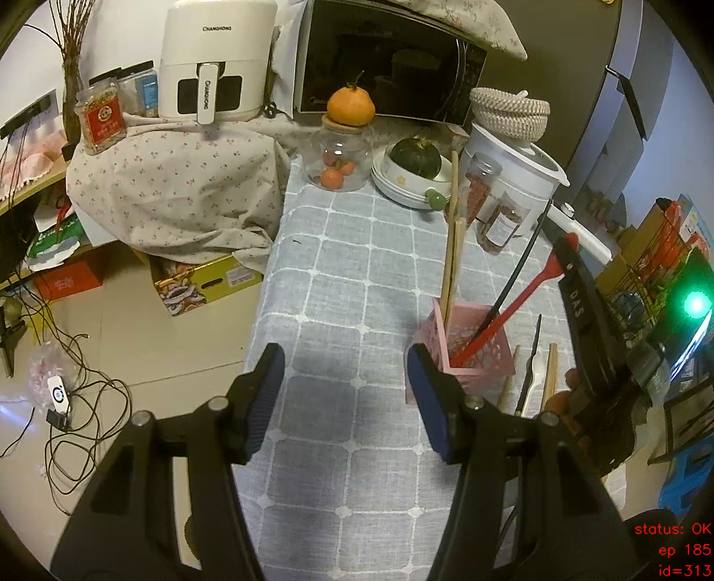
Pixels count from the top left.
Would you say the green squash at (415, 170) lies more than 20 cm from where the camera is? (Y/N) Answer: Y
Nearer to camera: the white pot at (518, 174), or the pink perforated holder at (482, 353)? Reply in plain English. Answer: The pink perforated holder is closer to the camera.
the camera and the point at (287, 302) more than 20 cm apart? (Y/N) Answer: Y
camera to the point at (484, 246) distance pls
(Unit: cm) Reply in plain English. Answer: It's 45.8 cm away.
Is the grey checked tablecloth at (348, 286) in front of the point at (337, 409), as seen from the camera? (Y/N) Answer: N
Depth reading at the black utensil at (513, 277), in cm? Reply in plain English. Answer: About 23.0 cm from the camera.
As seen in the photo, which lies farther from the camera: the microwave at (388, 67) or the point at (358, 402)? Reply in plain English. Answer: The microwave at (388, 67) is more distant.
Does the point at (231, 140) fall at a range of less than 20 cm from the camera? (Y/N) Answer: N
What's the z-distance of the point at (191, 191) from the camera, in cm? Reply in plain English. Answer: Depth: 45.0 cm.
